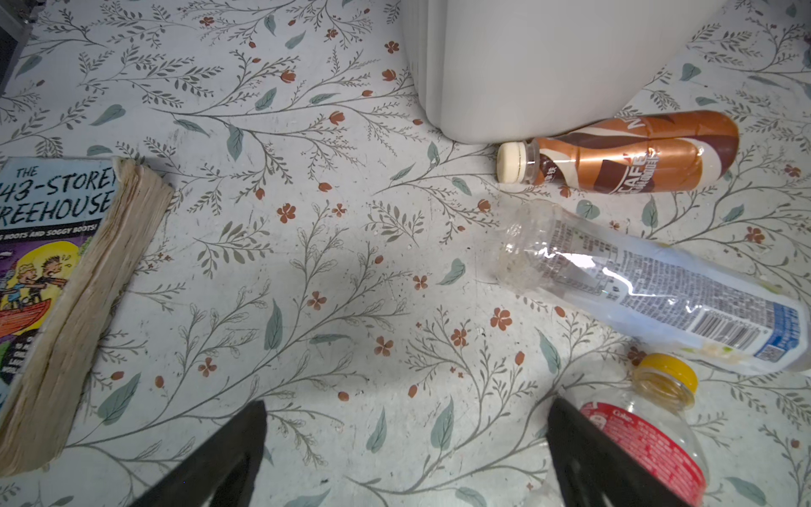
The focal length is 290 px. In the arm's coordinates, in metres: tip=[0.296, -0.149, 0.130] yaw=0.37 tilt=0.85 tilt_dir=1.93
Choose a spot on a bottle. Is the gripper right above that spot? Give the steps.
Bottle: pixel (671, 152)
Where the gripper would land: (400, 396)
Gap right in the image ≈ 0.199 m
Gap up in the image ≈ 0.154 m
Image right, in the arm's axes = (cos(yaw), sin(yaw)) = (cos(0.37), sin(0.37)) = (0.932, 0.362)
Image up, in the arm's axes = (-sin(yaw), cos(yaw)) = (-0.362, 0.932)
Move = gap right * image right + gap up * image up = 0.199 * (0.932, 0.362) + 0.154 * (-0.362, 0.932) = (0.130, 0.216) m
Target = tip + move = (0.296, -0.149) + (0.130, 0.216) = (0.426, 0.067) m
Length of the move = sqrt(0.130^2 + 0.216^2) = 0.252 m
Lined up (within 0.02 m)? 0.252 >= 0.02, so no
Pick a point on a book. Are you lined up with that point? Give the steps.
Book: pixel (80, 210)
Where the gripper would land: (400, 396)
Gap right in the image ≈ -0.240 m
Gap up in the image ≈ 0.122 m
Image right, in the arm's axes = (cos(yaw), sin(yaw)) = (cos(0.37), sin(0.37)) = (0.932, 0.362)
Image up, in the arm's axes = (-sin(yaw), cos(yaw)) = (-0.362, 0.932)
Move = gap right * image right + gap up * image up = -0.240 * (0.932, 0.362) + 0.122 * (-0.362, 0.932) = (-0.268, 0.027) m
Target = tip + move = (0.296, -0.149) + (-0.268, 0.027) = (0.028, -0.122) m
Length of the move = sqrt((-0.268)^2 + 0.027^2) = 0.269 m
Lined up (within 0.02 m)? 0.269 >= 0.02, so no
